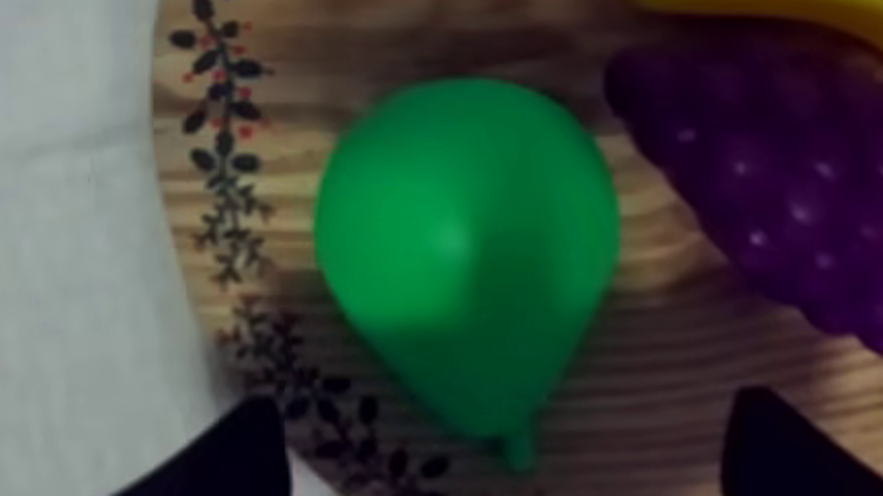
Edge to edge, how wide is the pear?
=> 0.060 metres
please estimate depth for the pear
=> 0.144 metres
